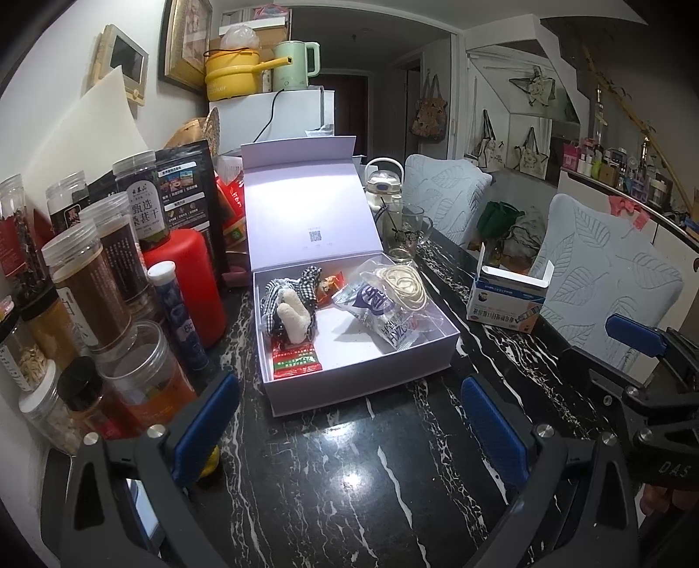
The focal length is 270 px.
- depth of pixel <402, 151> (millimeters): 2929
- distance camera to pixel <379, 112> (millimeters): 3081
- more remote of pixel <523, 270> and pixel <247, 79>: pixel <523, 270>
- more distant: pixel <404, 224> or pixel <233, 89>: pixel <233, 89>
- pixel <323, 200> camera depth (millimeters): 461
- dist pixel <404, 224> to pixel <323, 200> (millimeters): 162
